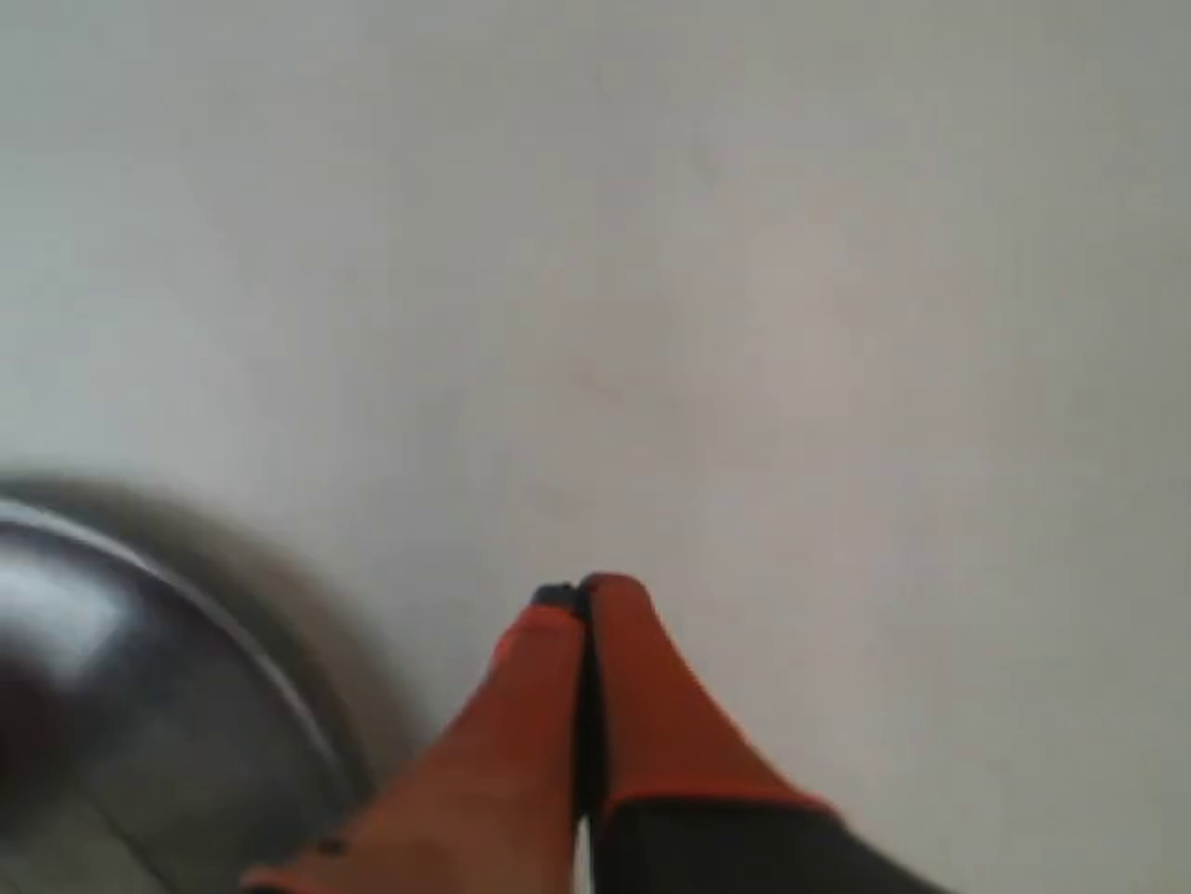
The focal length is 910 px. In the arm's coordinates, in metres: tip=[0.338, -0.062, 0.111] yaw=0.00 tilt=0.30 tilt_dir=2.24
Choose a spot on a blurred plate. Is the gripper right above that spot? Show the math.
Blurred plate: at (112, 691)
Going straight down, the gripper lands at: (675, 468)
Offset right in the image ≈ -0.164 m
Offset up in the image ≈ -0.073 m
Image right, in the arm's axes = (cos(yaw), sin(yaw)) = (cos(0.00), sin(0.00)) = (1.000, 0.000)
Image up, in the arm's axes = (-sin(yaw), cos(yaw)) = (0.000, 1.000)
Move = offset right × image right + offset up × image up = -0.164 × (1.000, 0.000) + (-0.073) × (0.000, 1.000) = (-0.164, -0.073) m
Target = tip + move = (0.338, -0.062) + (-0.164, -0.073) = (0.174, -0.135) m
Length of the move = √((-0.164)² + (-0.073)²) = 0.180 m
Lined up (within 0.02 m)? 0.180 ≥ 0.02, so no
